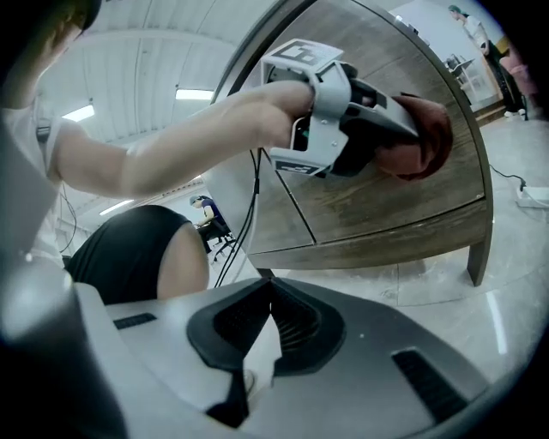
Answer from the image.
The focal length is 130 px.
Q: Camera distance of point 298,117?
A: Around 11.0 cm
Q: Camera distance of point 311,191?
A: Around 27.2 cm
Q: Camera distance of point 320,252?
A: Around 32.6 cm
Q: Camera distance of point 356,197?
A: Around 21.8 cm
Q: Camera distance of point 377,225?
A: Around 20.9 cm
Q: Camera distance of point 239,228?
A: Around 53.1 cm
